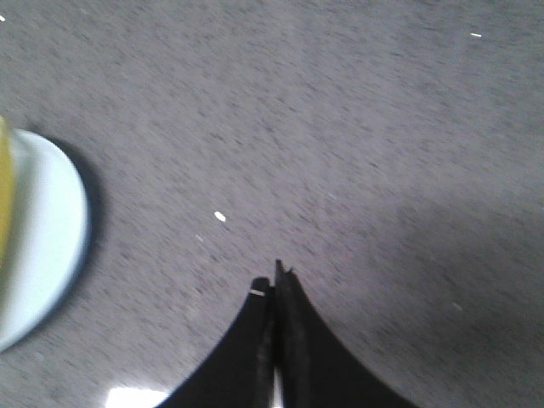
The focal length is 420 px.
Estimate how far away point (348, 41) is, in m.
0.34
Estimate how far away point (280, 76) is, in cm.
34.4
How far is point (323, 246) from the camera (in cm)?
29.1
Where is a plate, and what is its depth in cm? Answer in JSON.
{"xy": [49, 221], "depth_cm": 33.2}
